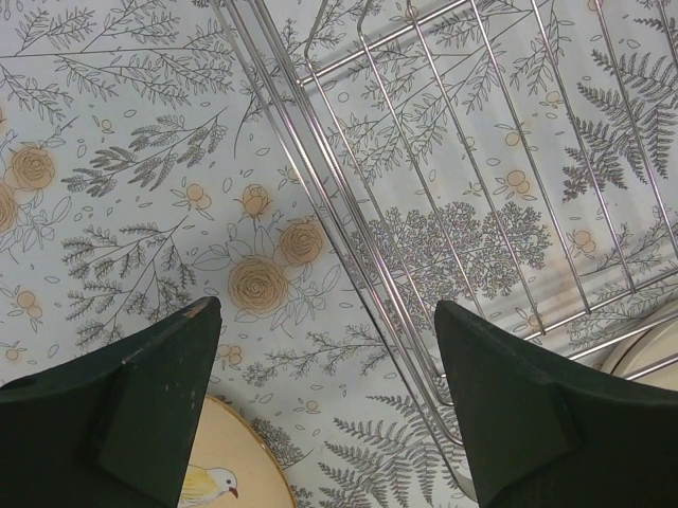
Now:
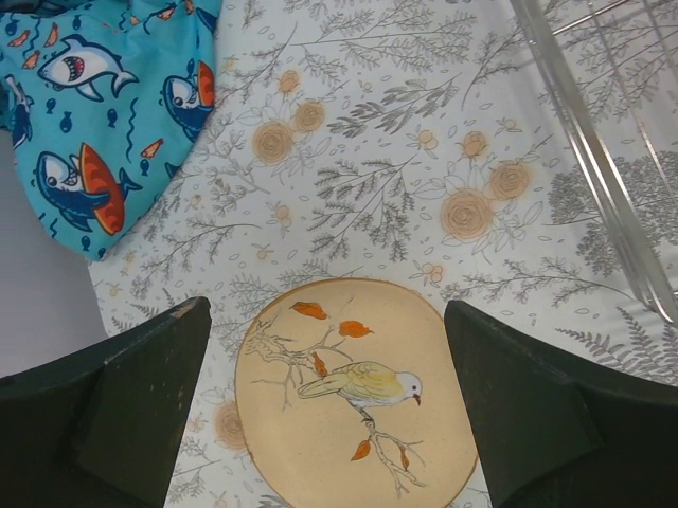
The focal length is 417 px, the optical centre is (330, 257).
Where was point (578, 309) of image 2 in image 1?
[387, 374]
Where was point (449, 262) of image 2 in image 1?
[247, 341]
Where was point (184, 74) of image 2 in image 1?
out of view
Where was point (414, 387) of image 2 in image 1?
[229, 481]
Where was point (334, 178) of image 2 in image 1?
[87, 251]
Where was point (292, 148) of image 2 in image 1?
[19, 214]
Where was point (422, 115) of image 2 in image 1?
[186, 165]
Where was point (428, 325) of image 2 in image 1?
[229, 424]
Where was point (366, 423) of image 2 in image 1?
out of view
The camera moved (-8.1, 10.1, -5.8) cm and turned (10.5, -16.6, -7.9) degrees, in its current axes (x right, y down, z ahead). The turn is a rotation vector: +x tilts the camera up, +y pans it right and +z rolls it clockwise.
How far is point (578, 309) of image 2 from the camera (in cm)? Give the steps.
In image 1: (387, 374)
Lens distortion: small
Without the rotation = (387, 374) rotated by (-10.5, 16.6, 7.9) degrees = (503, 494)
Disparity in y = 494 − 309 = 185 px
Pixels from centre = 494 − 257 = 237 px
Depth = (focal length × move down − pixels from centre × move ahead) / disparity = (417 × 10.1 − 237 × (-5.8)) / 185 = (4211.7 − (-1374.6)) / 185 = 5586.3 / 185 = 30.2 cm
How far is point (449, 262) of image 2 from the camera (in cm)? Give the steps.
In image 1: (247, 341)
Lens distortion: small
Without the rotation = (247, 341) rotated by (-10.5, 16.6, 7.9) degrees = (351, 418)
Disparity in y = 418 − 262 = 156 px
Pixels from centre = 418 − 257 = 161 px
Depth = (focal length × move down − pixels from centre × move ahead) / disparity = (417 × 10.1 − 161 × (-5.8)) / 156 = (4211.7 − (-933.8)) / 156 = 5145.5 / 156 = 33.0 cm
